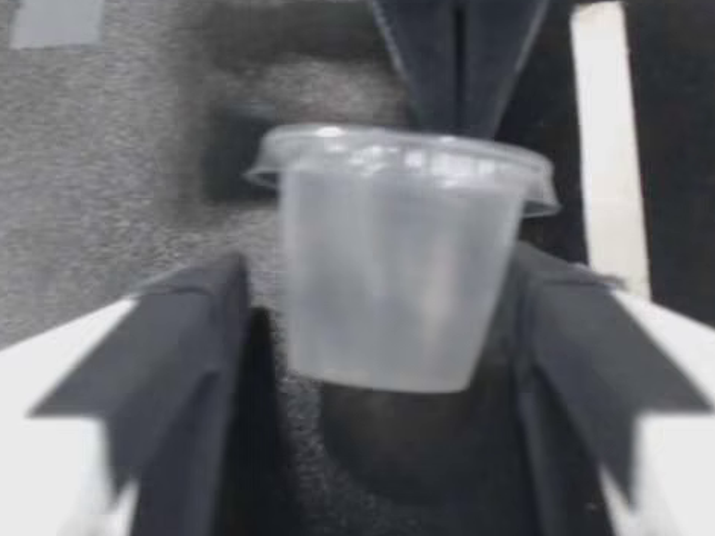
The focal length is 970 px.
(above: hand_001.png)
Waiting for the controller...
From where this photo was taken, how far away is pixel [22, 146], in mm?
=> 187 mm
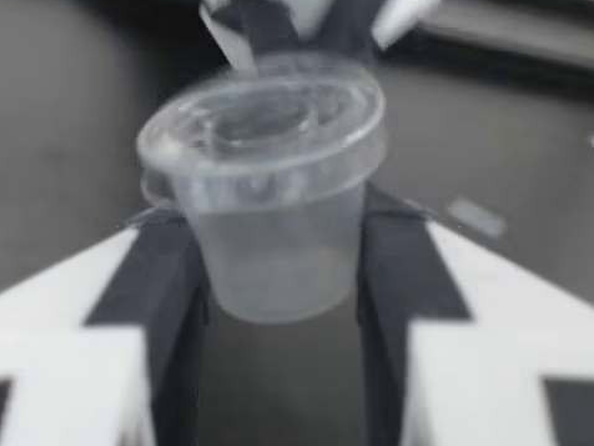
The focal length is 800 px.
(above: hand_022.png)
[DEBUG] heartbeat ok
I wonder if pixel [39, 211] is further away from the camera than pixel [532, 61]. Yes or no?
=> no
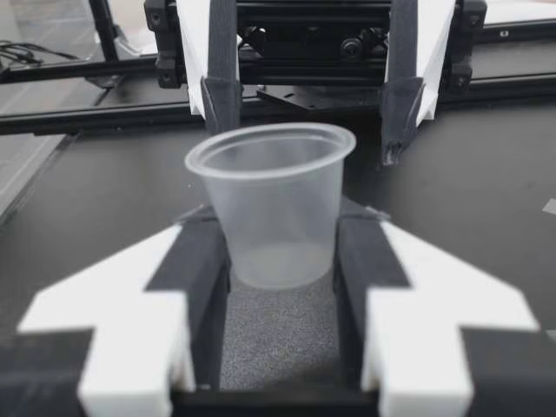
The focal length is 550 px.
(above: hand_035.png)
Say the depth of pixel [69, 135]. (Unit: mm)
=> 635 mm
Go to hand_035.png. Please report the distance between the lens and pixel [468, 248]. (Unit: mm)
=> 390 mm
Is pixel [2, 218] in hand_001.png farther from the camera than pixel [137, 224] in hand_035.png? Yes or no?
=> no
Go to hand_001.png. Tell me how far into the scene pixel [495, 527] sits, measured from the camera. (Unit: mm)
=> 149 mm
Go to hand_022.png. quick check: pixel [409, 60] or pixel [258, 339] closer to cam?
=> pixel [258, 339]
